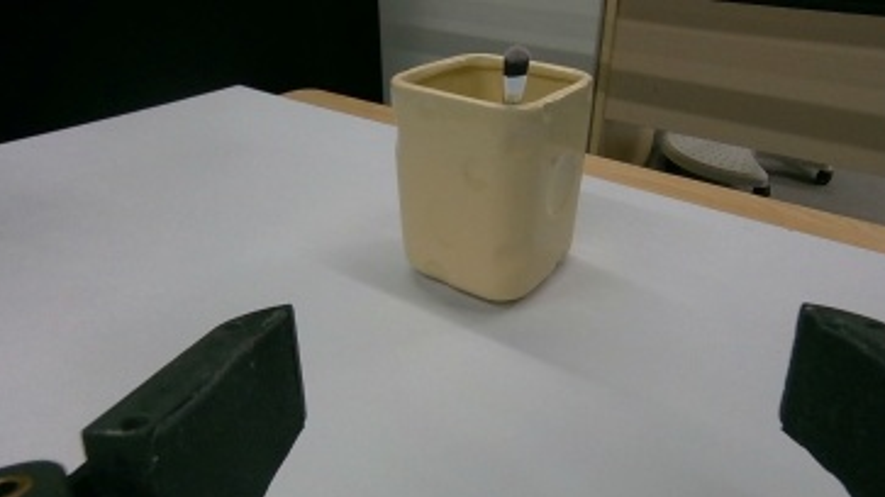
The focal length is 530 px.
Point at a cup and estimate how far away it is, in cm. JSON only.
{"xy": [491, 179], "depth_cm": 24.0}
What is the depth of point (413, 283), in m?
0.304
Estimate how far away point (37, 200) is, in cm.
37.5
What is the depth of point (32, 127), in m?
0.939
